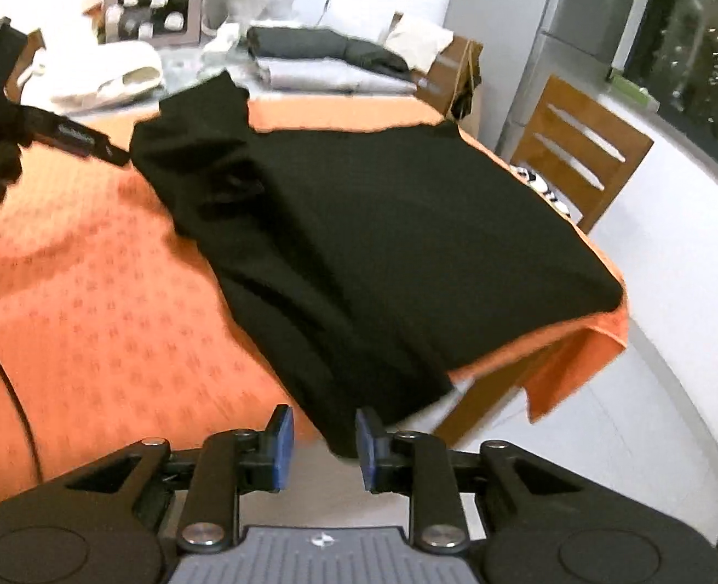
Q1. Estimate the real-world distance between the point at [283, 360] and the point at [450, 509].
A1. The actual distance between the point at [283, 360] and the point at [450, 509] is close to 23.4 centimeters.

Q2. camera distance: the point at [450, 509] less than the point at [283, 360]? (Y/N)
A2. Y.

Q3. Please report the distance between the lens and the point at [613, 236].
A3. The camera is separated from the point at [613, 236] by 161.1 centimeters.

